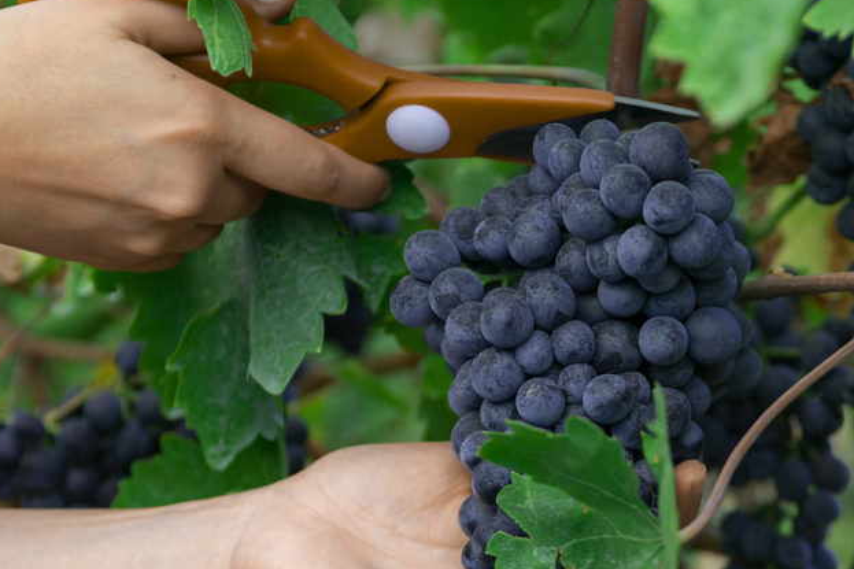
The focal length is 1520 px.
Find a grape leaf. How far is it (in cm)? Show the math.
Location: (250, 317)
Opposite edges: (165, 402), (339, 225)
Span in pixels = sqrt((339 - 165)^2 + (402 - 225)^2) = 248 px
Real span: about 8.8 cm
Depth = focal length * real span / span in pixels = 1520 * 8.8 / 248 = 53.9 cm
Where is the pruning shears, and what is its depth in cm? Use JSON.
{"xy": [373, 85], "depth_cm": 49.3}
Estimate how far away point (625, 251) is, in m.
0.42
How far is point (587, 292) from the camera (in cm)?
44.6
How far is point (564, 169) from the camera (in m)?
0.45
